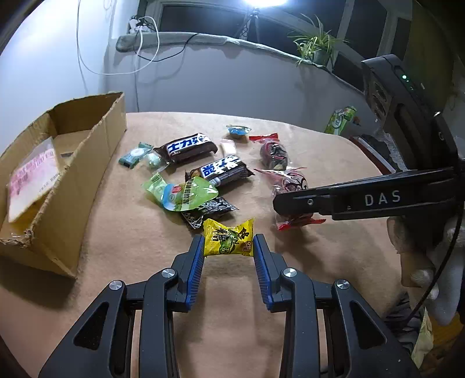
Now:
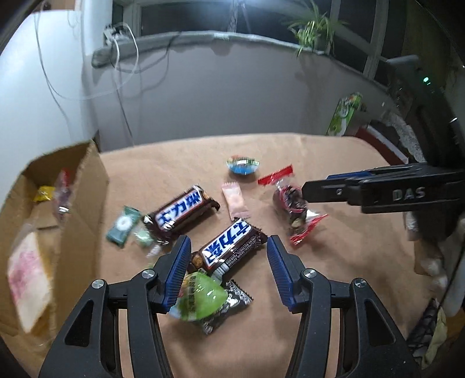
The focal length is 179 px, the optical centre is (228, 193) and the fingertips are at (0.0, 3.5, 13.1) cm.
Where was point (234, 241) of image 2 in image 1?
[226, 166]
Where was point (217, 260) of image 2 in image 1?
[211, 174]
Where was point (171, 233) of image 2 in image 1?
[177, 159]
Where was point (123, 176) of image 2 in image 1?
[139, 127]
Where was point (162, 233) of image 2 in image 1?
[170, 158]
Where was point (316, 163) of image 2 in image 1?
[301, 144]
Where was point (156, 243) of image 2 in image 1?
[163, 164]
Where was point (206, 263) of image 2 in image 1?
[202, 175]
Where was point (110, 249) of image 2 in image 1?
[121, 169]
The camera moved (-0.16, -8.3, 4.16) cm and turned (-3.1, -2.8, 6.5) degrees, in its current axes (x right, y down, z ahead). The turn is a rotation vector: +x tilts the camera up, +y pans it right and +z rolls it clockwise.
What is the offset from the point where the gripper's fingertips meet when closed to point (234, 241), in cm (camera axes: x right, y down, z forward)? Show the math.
Same point in image 1: (226, 166)
Lens distortion: small
Without the rotation = (226, 166) rotated by (3.1, 2.8, -6.5) degrees = (231, 156)
Shift in y = 156 - 241 = -85 px
Pixels from centre = 156 - 193 = -37 px
Depth = (focal length * move down - pixels from centre * move ahead) / shift = (179 * (-8.3) - (-37) * 4.16) / (-85) = (-1485.7 - (-153.92)) / (-85) = -1331.78 / (-85) = 15.7 cm
Right of the camera ≈ 0.5 cm
Down from the camera ≈ 4.4 cm
Offset = (right, down, depth) - fingertips = (0.5, 4.4, 15.7) - (0.0, 3.5, 13.1) = (0.5, 0.9, 2.6) cm
Between the fingers? no
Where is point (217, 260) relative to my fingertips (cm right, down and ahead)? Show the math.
Same point in image 1: (211, 174)
Lens distortion: small
Without the rotation = (211, 174) rotated by (3.1, 2.8, -6.5) degrees = (217, 166)
Shift in y = 166 - 260 = -94 px
Pixels from centre = 166 - 193 = -27 px
Depth = (focal length * move down - pixels from centre * move ahead) / shift = (179 * (-8.3) - (-27) * 4.16) / (-94) = (-1485.7 - (-112.32)) / (-94) = -1373.38 / (-94) = 14.6 cm
Right of the camera ≈ -1.0 cm
Down from the camera ≈ 5.8 cm
Offset = (right, down, depth) - fingertips = (-1.0, 5.8, 14.6) - (0.0, 3.5, 13.1) = (-1.0, 2.3, 1.5) cm
Between the fingers? no
